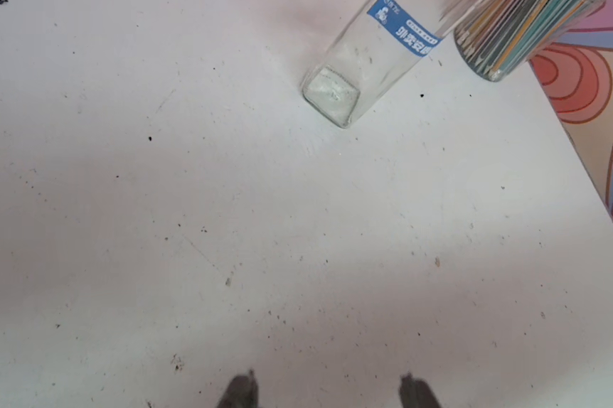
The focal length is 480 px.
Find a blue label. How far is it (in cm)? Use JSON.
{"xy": [406, 30], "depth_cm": 32.3}
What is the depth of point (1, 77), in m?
0.288
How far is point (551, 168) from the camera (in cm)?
56.3
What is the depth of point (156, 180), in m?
0.309
